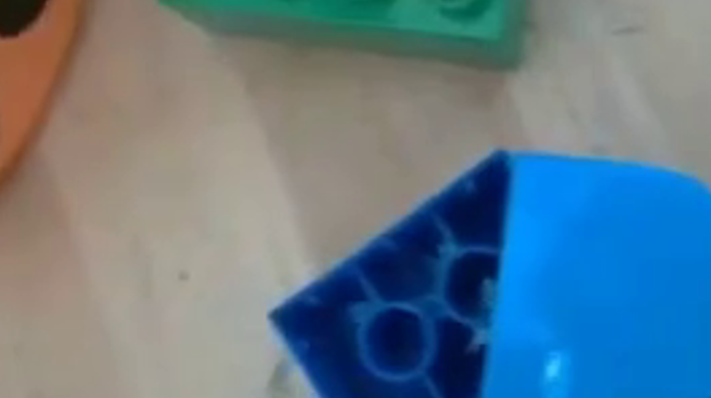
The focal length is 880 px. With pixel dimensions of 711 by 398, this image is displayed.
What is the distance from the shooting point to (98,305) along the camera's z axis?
0.602 ft

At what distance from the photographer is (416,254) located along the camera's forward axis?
141mm

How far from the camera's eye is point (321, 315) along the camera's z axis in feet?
0.471

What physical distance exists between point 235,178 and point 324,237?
2.2 cm

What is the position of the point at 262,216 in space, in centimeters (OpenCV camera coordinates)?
(-1.7, 0.4, 17.3)

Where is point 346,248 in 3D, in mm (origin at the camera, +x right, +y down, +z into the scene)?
(-1, 10, 166)

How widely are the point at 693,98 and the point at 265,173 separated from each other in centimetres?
8.1

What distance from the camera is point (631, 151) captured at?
0.150 m

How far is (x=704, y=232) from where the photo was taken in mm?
115

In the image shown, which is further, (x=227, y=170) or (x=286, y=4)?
(x=227, y=170)

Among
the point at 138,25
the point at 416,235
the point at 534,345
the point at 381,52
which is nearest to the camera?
the point at 534,345

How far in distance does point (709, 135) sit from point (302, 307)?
7.5cm

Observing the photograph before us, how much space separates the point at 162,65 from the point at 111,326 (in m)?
0.054

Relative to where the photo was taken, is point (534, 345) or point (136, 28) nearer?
point (534, 345)

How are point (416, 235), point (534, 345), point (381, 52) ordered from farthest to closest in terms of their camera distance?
point (381, 52), point (416, 235), point (534, 345)

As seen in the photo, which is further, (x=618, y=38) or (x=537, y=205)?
(x=618, y=38)

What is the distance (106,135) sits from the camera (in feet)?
0.612

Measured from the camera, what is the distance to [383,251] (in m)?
0.140

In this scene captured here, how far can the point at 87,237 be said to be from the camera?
18.6 centimetres

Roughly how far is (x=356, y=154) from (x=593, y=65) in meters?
0.047

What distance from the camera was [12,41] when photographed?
172 millimetres

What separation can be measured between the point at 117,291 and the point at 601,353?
0.348 ft

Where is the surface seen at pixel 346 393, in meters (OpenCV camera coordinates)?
(-0.001, 0.032, 0.141)
